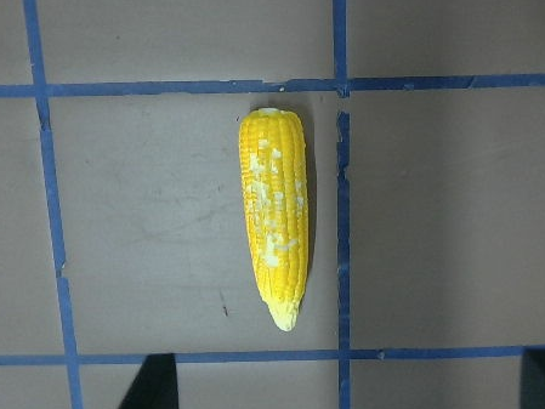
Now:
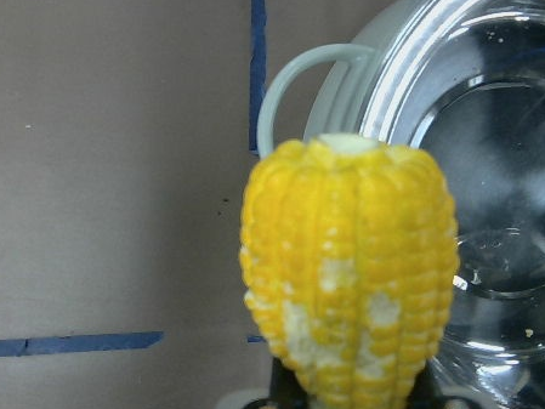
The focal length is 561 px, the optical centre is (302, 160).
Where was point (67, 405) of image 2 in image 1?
[504, 125]
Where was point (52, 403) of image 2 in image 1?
[494, 123]
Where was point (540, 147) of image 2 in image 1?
out of view
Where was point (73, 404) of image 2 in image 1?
[509, 125]
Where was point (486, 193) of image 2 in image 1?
out of view
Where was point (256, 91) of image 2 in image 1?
out of view
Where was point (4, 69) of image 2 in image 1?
out of view
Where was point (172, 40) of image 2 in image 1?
out of view
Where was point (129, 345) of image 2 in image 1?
out of view
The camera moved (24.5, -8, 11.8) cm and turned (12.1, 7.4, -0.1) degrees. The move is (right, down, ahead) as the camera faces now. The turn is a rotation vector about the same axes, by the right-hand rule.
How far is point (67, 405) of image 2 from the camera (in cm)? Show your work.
In image 1: (504, 125)
Lens distortion: small
With the camera's turn undone = (504, 125) rotated by (-12.1, -7.4, 0.1) degrees = (427, 244)
Parallax in x = 427 − 67 = 360 px
Pixels from centre = 427 − 302 = 125 px
Depth = (focal length × move right − pixels from centre × move ahead) ÷ parallax = (561 × 24.5 − 125 × 11.8) ÷ 360 = (13744.5 − 1475) ÷ 360 = 12269.5 ÷ 360 = 34.1 cm
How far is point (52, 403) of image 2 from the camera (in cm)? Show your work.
In image 1: (494, 123)
Lens distortion: small
With the camera's turn undone = (494, 123) rotated by (-12.1, -7.4, 0.1) degrees = (417, 242)
Parallax in x = 417 − 52 = 365 px
Pixels from centre = 417 − 302 = 115 px
Depth = (focal length × move right − pixels from centre × move ahead) ÷ parallax = (561 × 24.5 − 115 × 11.8) ÷ 365 = (13744.5 − 1357) ÷ 365 = 12387.5 ÷ 365 = 33.9 cm
